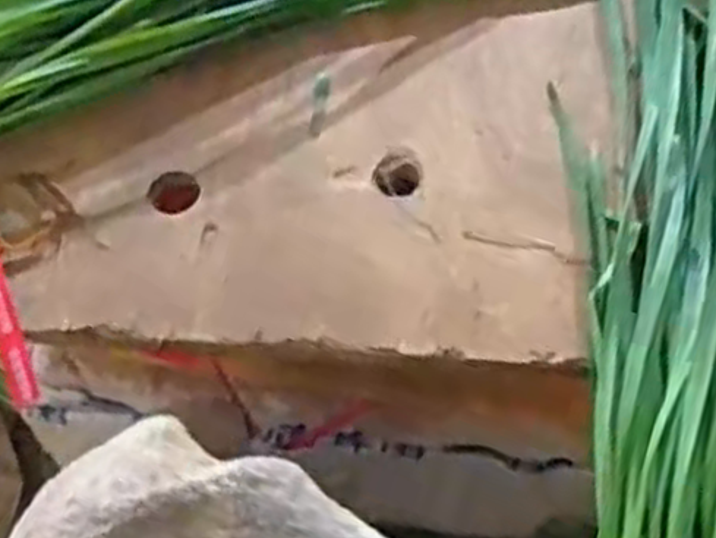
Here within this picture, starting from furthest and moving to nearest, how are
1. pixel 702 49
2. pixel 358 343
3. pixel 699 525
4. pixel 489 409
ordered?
pixel 489 409
pixel 702 49
pixel 358 343
pixel 699 525

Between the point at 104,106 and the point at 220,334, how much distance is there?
12.7cm

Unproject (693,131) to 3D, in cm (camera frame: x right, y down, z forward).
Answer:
(13.7, -5.7, 43.8)

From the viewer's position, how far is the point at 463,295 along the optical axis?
1.401 ft

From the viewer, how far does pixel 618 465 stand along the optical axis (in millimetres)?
368

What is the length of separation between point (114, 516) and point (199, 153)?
0.17m

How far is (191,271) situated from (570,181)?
0.541 feet

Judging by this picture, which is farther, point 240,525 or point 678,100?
point 678,100

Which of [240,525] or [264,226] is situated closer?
[240,525]

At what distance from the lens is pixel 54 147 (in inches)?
18.08

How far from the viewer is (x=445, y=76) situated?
0.47 m

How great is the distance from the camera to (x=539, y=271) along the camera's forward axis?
0.43 m

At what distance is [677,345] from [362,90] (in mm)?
179

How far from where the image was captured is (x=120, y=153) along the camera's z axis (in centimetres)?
46.3

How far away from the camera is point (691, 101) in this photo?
0.45 metres

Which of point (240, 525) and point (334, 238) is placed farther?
point (334, 238)

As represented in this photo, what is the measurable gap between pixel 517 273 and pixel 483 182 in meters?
0.04

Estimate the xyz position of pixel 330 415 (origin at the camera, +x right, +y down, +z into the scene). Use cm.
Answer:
(-1.7, 8.5, 61.7)

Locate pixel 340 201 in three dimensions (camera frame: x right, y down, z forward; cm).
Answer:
(-0.8, -2.9, 44.8)

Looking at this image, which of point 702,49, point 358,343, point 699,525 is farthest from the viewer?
point 702,49

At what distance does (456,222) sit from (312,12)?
0.13 metres

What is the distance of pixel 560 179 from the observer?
1.474ft

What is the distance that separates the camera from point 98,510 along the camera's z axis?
353 mm
